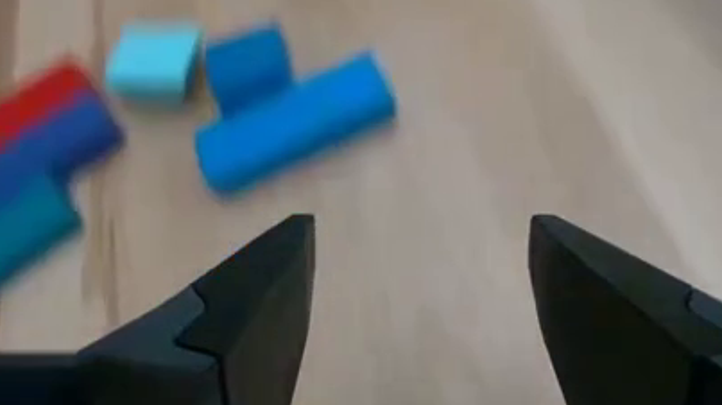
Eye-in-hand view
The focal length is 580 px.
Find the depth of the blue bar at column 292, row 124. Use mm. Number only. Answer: 216
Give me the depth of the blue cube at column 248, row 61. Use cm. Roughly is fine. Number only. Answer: 23
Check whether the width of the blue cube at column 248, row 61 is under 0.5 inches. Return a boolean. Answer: False
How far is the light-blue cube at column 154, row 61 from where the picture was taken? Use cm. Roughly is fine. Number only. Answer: 24
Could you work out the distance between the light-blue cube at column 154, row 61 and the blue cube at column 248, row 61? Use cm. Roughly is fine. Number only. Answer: 4
